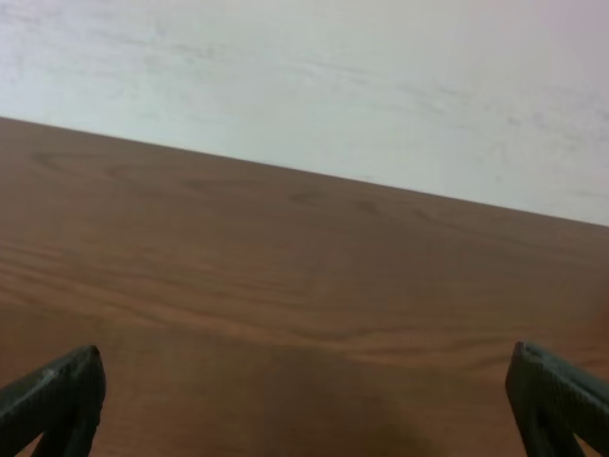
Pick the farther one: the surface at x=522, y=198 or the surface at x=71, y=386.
surface at x=522, y=198
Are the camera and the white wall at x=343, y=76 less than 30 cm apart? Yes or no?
no
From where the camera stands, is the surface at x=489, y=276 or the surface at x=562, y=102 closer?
surface at x=489, y=276
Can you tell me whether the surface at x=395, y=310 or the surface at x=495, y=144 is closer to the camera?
surface at x=395, y=310
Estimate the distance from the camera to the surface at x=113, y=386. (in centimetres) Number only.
26.7
